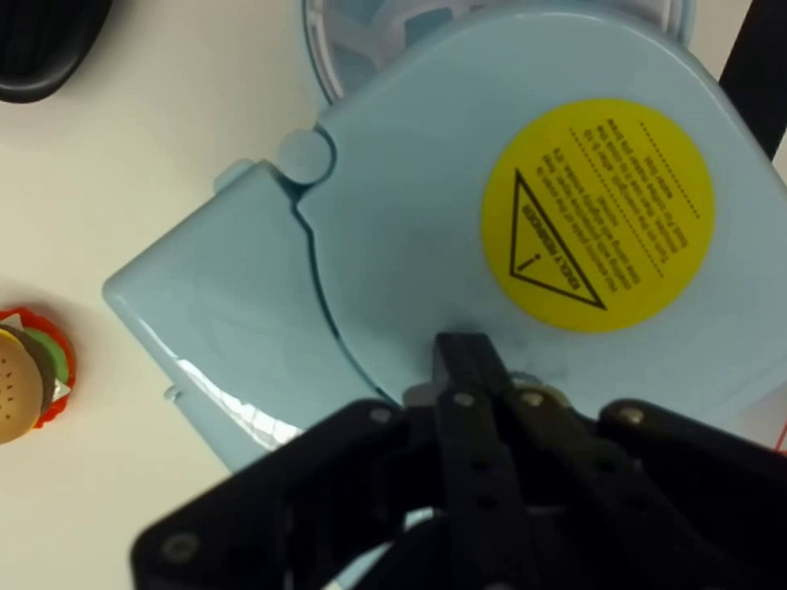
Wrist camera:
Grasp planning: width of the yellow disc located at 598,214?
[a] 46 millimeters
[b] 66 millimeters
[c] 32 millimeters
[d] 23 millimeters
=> b
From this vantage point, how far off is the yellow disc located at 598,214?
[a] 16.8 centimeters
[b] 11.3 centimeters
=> a
